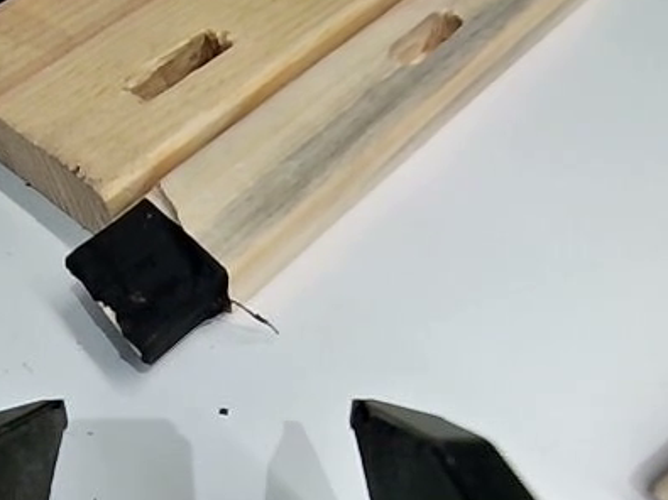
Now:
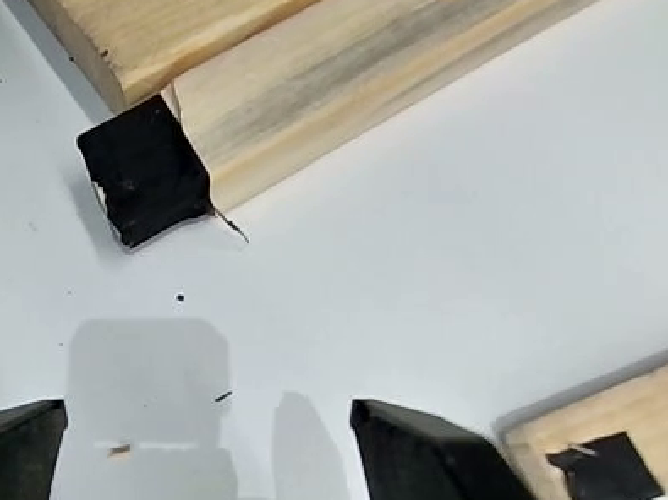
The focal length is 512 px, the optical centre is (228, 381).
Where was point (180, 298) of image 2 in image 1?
[223, 411]
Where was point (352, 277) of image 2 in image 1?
[404, 347]
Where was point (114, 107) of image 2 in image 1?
[90, 223]
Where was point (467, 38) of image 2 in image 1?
[440, 95]
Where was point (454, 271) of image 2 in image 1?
[508, 318]
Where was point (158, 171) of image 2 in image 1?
[168, 277]
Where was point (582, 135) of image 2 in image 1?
[575, 164]
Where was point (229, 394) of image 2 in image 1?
out of view
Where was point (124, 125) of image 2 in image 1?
[117, 237]
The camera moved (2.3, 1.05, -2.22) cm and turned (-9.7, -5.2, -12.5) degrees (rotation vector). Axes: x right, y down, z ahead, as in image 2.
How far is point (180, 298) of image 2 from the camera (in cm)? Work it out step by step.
In image 1: (223, 411)
Lens distortion: small
With the camera's turn undone = (223, 411) rotated by (9.7, 5.2, 12.5) degrees = (272, 328)
Shift in x = 272 - 180 = 92 px
Pixels from centre = 272 - 228 = 44 px
Depth = (focal length * move right - pixels from centre * move ahead) / shift = (512 * 2.3 - 44 * (-2.22)) / 92 = (1177.6 - (-97.68)) / 92 = 1275.28 / 92 = 13.9 cm
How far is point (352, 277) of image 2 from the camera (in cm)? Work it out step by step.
In image 1: (404, 347)
Lens distortion: small
With the camera's turn undone = (404, 347) rotated by (9.7, 5.2, 12.5) degrees = (475, 303)
Shift in x = 475 - 352 = 123 px
Pixels from centre = 475 - 228 = 247 px
Depth = (focal length * move right - pixels from centre * move ahead) / shift = (512 * 2.3 - 247 * (-2.22)) / 123 = (1177.6 - (-548.34)) / 123 = 1725.94 / 123 = 14.0 cm
